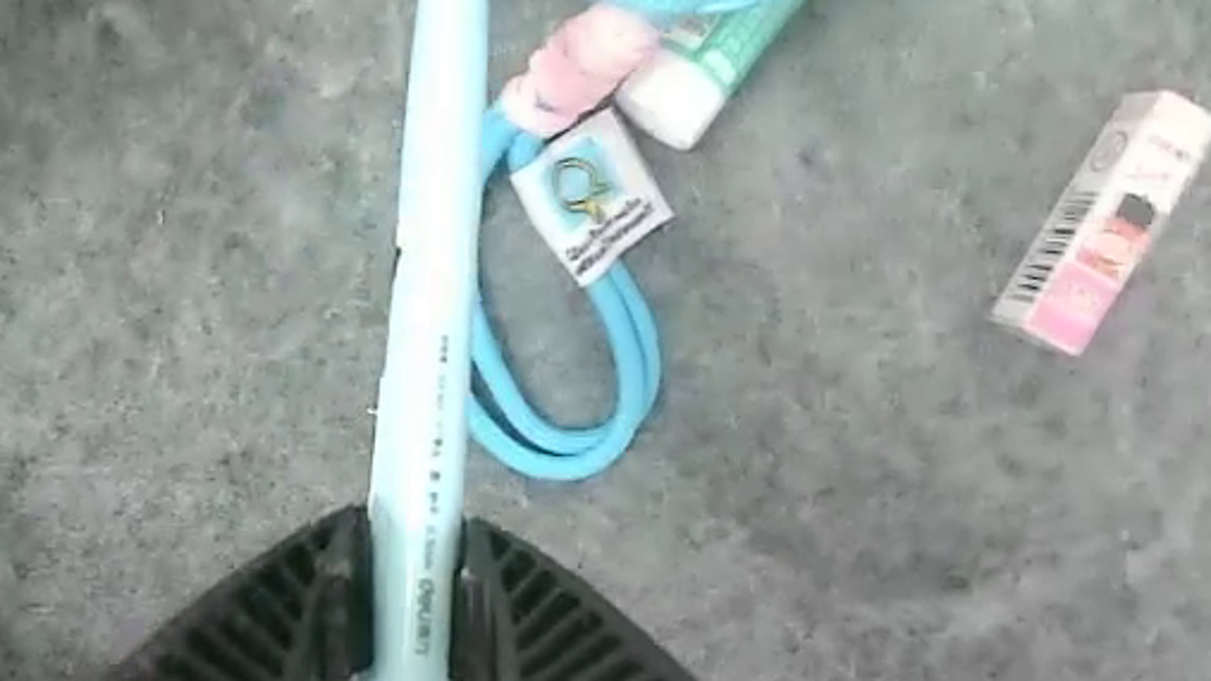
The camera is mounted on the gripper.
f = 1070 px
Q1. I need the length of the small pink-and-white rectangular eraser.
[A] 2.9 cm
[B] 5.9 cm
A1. [B] 5.9 cm

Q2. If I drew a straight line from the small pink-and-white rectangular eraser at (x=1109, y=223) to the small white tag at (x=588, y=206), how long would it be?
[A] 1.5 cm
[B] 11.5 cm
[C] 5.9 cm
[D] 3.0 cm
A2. [B] 11.5 cm

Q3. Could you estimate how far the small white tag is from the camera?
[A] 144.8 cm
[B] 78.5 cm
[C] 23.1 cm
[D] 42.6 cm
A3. [C] 23.1 cm

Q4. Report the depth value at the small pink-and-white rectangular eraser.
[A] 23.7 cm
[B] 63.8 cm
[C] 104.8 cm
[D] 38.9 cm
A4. [A] 23.7 cm

